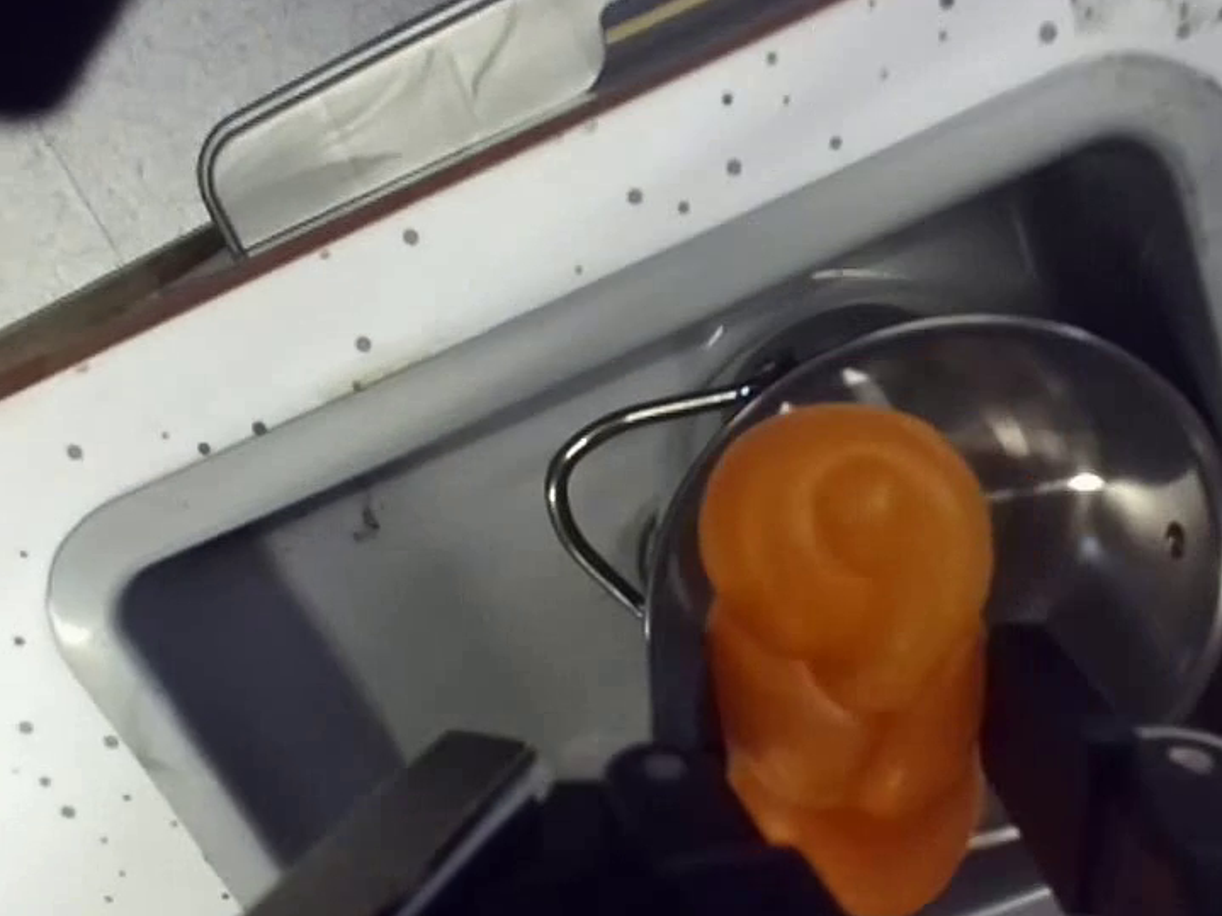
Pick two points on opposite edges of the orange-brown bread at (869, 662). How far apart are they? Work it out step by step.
Real span ≈ 3.3 cm
Endpoints: (711, 662), (984, 662)
Span in the image = 984 − 711 = 273 px
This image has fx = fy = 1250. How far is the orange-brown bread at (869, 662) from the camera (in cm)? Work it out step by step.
Depth = focal length × real span ÷ span in the image = 1250 × 3.3 ÷ 273 = 15.1 cm
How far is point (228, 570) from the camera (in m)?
0.305
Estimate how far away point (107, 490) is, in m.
0.252
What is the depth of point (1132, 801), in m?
0.115
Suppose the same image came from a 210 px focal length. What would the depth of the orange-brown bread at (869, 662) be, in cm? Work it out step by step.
Depth = focal length × real span ÷ span in the image = 210 × 3.3 ÷ 273 = 2.5 cm
